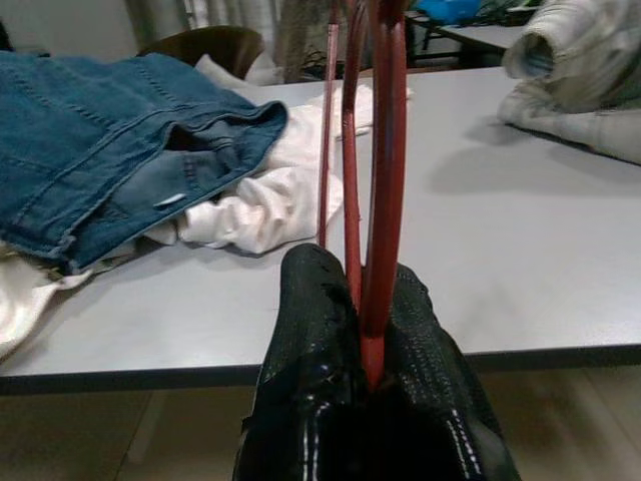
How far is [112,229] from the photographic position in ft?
0.95

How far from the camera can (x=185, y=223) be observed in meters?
0.31

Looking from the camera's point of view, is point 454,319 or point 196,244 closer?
point 454,319

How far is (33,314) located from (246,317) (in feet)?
0.45

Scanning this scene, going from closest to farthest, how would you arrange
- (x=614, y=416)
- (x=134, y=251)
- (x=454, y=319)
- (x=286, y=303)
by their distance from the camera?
(x=286, y=303), (x=454, y=319), (x=134, y=251), (x=614, y=416)

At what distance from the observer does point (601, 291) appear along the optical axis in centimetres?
24.3

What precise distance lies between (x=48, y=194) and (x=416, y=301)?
292 mm

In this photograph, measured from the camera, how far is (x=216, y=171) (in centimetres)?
36.9

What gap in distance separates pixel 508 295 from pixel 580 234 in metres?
0.10

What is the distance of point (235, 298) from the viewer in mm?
264

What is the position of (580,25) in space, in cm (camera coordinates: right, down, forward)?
(22.2, -18.1, 34.2)

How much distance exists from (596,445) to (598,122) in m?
0.78

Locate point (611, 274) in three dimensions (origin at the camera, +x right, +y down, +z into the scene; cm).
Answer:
(18.5, 2.3, 25.5)

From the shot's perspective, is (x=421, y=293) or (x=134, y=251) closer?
(x=421, y=293)

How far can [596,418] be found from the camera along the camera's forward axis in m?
0.91

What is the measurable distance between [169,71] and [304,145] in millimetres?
170

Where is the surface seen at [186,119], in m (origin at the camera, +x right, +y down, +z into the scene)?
(-0.126, -0.111, 0.380)

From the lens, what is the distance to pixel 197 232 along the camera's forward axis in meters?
0.30

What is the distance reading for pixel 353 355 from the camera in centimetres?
6.0

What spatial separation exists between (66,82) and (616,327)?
1.459 ft

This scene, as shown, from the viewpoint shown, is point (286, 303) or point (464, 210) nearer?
point (286, 303)

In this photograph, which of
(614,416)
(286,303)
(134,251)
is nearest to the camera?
(286,303)

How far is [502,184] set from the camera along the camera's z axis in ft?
1.22
